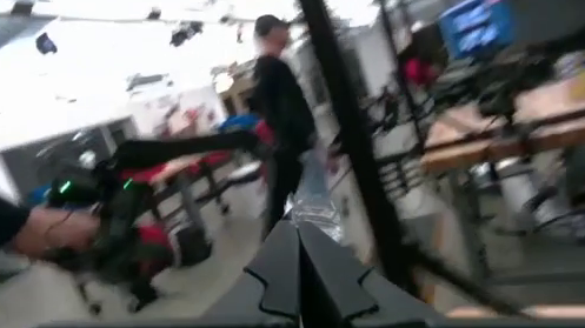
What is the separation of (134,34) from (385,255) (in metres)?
4.918

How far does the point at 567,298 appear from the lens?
157.4 cm

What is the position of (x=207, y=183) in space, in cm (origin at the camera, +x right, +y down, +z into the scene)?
(-113.6, 26.6, 501.5)

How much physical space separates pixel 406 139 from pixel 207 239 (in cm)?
266.7

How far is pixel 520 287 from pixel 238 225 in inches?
130.62

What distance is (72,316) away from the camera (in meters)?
3.245

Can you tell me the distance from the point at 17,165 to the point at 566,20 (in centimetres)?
553.7

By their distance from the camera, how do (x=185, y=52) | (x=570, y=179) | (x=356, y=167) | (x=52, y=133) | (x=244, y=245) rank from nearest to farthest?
(x=570, y=179), (x=356, y=167), (x=244, y=245), (x=52, y=133), (x=185, y=52)

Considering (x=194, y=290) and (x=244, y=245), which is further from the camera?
(x=244, y=245)

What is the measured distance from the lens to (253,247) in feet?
12.299

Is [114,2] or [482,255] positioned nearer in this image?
[482,255]

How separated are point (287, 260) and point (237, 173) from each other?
4515 millimetres

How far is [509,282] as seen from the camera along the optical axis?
173.9 cm

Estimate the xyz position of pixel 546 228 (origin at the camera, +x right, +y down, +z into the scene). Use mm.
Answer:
(1284, 330, 2025)

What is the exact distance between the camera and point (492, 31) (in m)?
2.779

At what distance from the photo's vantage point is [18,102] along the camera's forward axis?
4215mm

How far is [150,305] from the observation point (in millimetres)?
3206

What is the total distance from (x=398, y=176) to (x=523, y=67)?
2.318 feet

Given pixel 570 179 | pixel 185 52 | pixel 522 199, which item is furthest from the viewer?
pixel 185 52

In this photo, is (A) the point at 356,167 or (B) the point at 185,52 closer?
(A) the point at 356,167

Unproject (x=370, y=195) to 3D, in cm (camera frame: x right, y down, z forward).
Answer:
(9.9, 4.1, 50.6)

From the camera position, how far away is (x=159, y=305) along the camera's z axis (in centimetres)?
314.8

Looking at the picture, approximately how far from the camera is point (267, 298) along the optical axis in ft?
0.207
